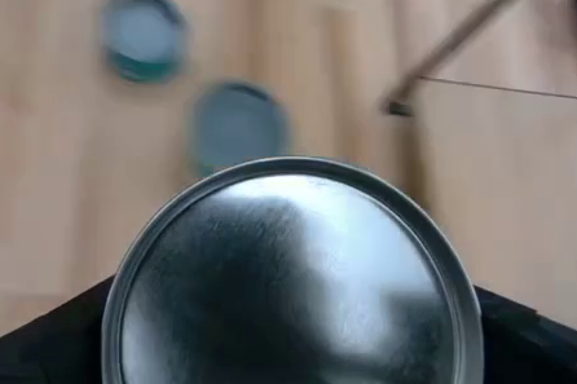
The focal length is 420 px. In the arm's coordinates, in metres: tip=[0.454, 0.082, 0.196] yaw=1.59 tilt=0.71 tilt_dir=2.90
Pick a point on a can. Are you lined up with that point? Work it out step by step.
Can: at (291, 325)
Going straight down, the gripper lands at: (282, 277)
Offset right in the picture ≈ -0.009 m, ignoring height (the point only appears right of the landing spot because of the viewpoint)
Offset up in the picture ≈ -0.014 m
Picture right, in the arm's axes = (cos(yaw), sin(yaw)) = (cos(1.59), sin(1.59)) = (-0.019, 1.000)
Picture up, in the arm's axes = (-sin(yaw), cos(yaw)) = (-1.000, -0.019)
Move = offset right × picture right + offset up × picture up = -0.009 × (-0.019, 1.000) + (-0.014) × (-1.000, -0.019) = (0.014, -0.009) m
Target = tip + move = (0.454, 0.082) + (0.014, -0.009) = (0.468, 0.073) m
Length of the move = √(0.014² + (-0.009)²) = 0.017 m
Lined up (within 0.02 m)? 0.017 < 0.02, so yes
